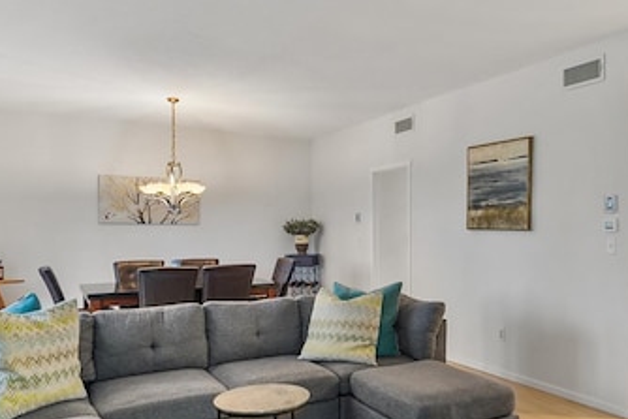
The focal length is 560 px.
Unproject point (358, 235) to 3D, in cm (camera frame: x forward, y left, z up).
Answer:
(687, -57, -33)

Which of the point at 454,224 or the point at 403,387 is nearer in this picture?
the point at 403,387

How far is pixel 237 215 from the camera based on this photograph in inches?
297

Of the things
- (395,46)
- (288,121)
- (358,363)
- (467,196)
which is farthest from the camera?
(288,121)

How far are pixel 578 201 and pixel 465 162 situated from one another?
130cm

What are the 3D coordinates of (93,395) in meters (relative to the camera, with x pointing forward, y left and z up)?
(3.06, 1.11, -0.97)

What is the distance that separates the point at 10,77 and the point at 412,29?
138 inches

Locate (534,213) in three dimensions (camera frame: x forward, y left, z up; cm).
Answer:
(422, -175, -3)

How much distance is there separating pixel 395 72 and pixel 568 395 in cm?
288

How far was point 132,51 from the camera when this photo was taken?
171 inches

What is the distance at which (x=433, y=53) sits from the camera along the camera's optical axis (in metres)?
4.12

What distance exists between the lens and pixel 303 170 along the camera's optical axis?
26.2 ft

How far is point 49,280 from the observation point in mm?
5347

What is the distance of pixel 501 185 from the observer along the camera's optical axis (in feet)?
14.8

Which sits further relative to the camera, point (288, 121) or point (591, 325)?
point (288, 121)

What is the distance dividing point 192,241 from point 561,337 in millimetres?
4727

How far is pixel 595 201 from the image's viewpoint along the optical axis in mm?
3723

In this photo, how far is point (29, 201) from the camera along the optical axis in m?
6.66

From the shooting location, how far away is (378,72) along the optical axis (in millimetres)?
4656

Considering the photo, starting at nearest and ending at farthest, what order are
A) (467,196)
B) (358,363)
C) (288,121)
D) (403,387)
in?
(403,387) → (358,363) → (467,196) → (288,121)

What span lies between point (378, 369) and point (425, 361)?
12.5 inches

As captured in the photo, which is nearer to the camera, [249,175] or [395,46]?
[395,46]

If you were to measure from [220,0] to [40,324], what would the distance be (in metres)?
1.96
